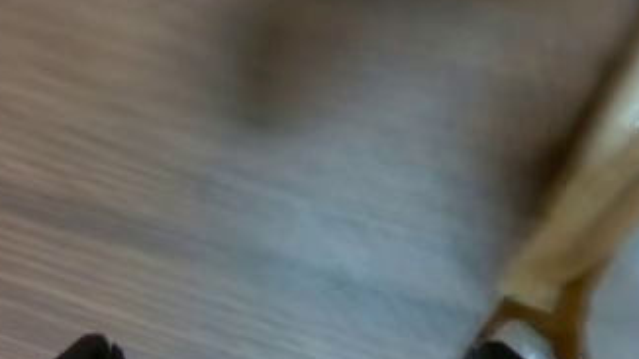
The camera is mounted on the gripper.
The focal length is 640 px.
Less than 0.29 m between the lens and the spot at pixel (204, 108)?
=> Yes.
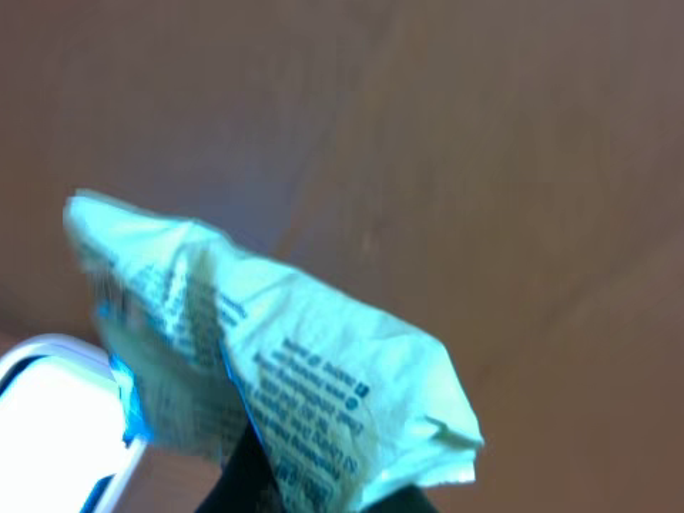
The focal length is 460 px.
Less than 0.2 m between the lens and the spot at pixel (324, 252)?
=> No.
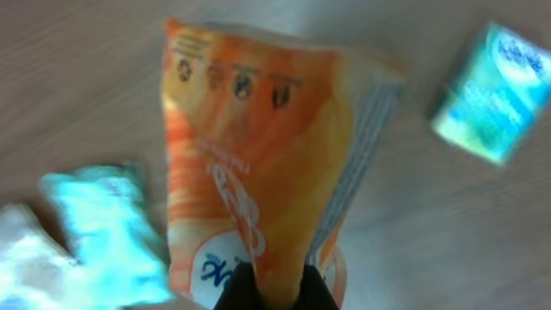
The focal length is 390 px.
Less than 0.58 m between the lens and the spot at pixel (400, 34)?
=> Yes.
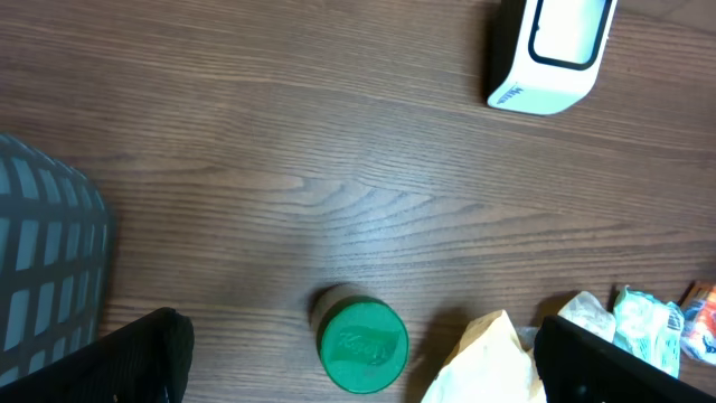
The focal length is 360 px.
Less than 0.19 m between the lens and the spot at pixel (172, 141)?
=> No.
